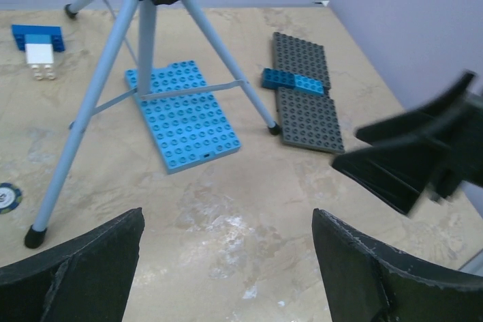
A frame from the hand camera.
1. How close are the fingertips to the tripod at pixel (x=114, y=44), distance-wise?
A) 2.5 in
B) 16.7 in
C) 8.8 in
D) 4.6 in
C
2. left or right of the gripper, the poker chip at pixel (x=1, y=199)?
A) left
B) right
A
3. How far in the gripper's pointing direction does the poker chip at pixel (x=1, y=199) lie beyond the fingertips?
A) 4.9 in
B) 3.4 in
A
